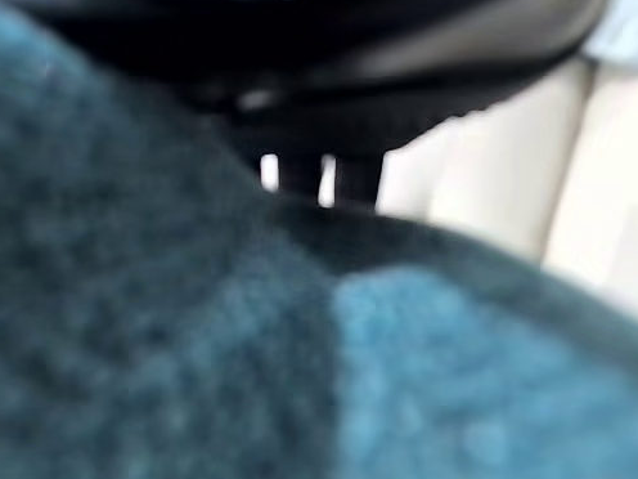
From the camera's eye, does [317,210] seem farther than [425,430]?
Yes

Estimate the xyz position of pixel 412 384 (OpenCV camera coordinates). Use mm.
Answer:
(10, 16, 44)

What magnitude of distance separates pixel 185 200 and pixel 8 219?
0.02m

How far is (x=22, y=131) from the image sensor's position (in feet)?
0.12

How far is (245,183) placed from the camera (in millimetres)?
60

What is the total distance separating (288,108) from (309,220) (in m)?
0.02

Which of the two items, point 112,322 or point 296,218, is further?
point 296,218

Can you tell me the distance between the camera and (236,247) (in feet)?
0.17

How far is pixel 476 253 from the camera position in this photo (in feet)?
0.20

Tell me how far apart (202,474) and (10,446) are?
0.02 m

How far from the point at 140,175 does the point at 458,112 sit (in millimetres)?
54

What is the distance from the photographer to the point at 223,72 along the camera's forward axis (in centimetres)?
4.9

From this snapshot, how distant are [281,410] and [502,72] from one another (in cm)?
5.3

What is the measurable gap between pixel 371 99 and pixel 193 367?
0.139 feet

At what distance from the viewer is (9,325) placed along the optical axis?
1.30 inches

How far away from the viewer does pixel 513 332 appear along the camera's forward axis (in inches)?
1.82

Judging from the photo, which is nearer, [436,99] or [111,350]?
[111,350]

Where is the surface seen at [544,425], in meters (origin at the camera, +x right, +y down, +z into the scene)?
(0.021, 0.018, 0.039)

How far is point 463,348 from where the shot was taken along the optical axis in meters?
0.05

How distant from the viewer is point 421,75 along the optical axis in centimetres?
5.2

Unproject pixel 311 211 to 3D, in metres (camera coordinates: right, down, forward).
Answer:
(-0.001, -0.005, 0.064)
